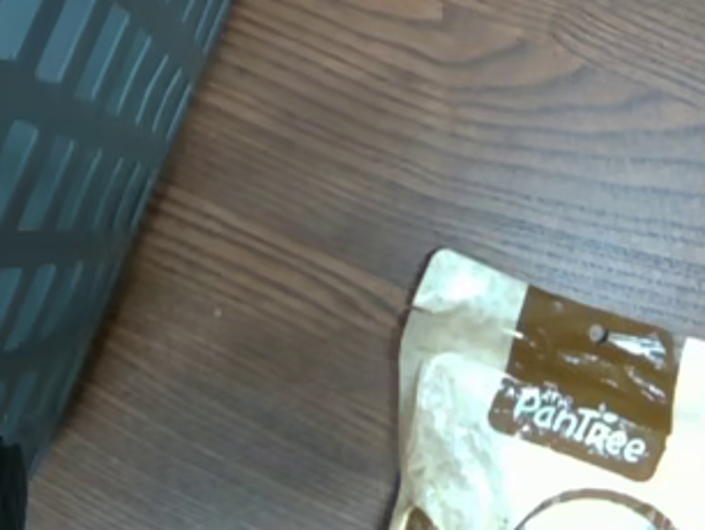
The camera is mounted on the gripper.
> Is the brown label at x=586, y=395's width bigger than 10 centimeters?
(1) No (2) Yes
(1) No
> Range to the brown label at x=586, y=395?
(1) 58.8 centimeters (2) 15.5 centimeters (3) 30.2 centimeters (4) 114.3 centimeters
(3) 30.2 centimeters
